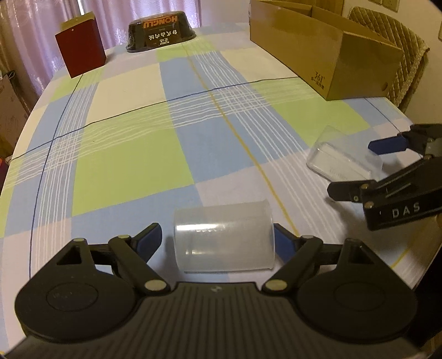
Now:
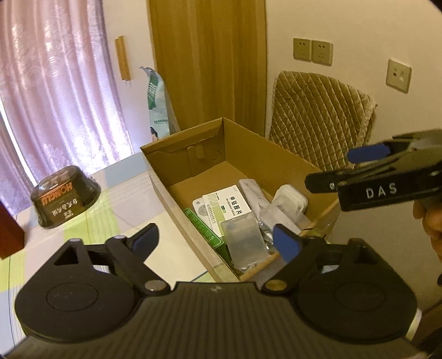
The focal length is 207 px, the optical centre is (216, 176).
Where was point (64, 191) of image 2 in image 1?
[168, 21]
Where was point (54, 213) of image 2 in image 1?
[150, 37]
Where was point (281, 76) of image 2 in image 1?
[356, 8]
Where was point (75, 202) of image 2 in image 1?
[174, 32]
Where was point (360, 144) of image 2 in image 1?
[413, 73]
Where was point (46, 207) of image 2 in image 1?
[145, 31]
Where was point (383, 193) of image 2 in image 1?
on the gripper
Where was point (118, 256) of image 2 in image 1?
on the gripper
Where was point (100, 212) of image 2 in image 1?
[197, 42]
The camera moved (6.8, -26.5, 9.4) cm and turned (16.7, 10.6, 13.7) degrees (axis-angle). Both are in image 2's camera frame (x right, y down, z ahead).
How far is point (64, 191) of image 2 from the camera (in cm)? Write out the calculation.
Same point in image 1: (168, 21)
Lens distortion: too large to triangulate
Depth: about 39.0 cm
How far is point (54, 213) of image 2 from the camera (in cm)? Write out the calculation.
Same point in image 1: (150, 37)
Lens distortion: too large to triangulate
Depth: about 38.3 cm
